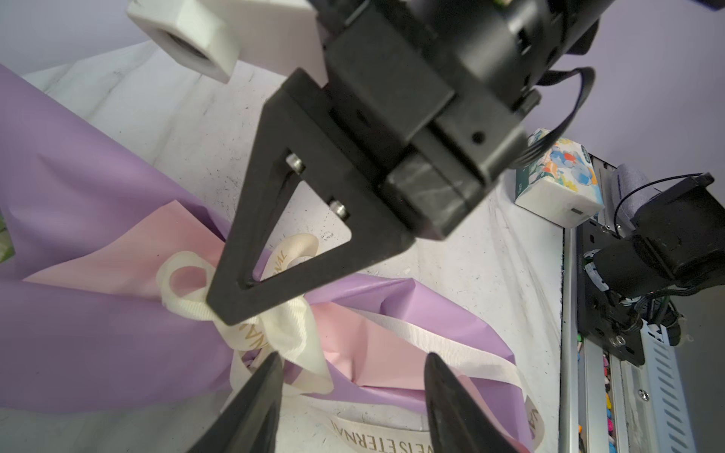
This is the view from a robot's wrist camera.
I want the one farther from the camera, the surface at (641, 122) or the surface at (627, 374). The farther one is the surface at (641, 122).
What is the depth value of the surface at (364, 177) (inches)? Roughly 3.2 inches.
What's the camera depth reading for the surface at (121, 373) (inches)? Roughly 5.9 inches.
